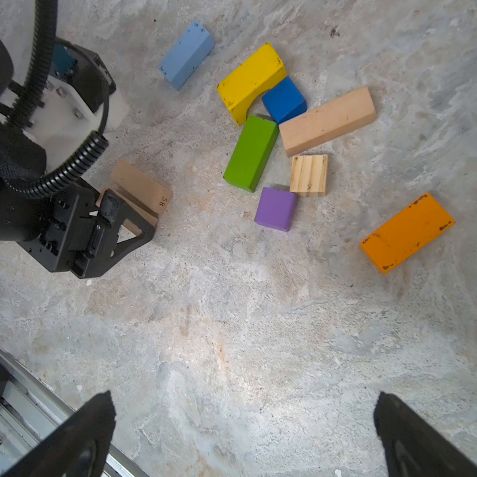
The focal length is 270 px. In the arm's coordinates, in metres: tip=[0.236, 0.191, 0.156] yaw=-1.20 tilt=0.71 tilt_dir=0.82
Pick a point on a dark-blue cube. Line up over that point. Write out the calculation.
Dark-blue cube: pixel (284, 101)
Where the gripper would land: (298, 347)
Gap right in the image ~ -0.001 m
Gap up in the image ~ 0.201 m
Image right, in the arm's axes = (cos(yaw), sin(yaw)) = (cos(-1.20), sin(-1.20)) = (0.362, -0.932)
Image up, in the arm's axes = (-sin(yaw), cos(yaw)) = (0.932, 0.362)
Move = gap right * image right + gap up * image up = -0.001 * (0.362, -0.932) + 0.201 * (0.932, 0.362) = (0.187, 0.074) m
New position = tip + move = (0.236, 0.191) + (0.187, 0.074) = (0.423, 0.265) m
Distance to move = sqrt(0.187**2 + 0.074**2) = 0.201 m
Already lined up (within 0.02 m)? 0.201 >= 0.02, so no
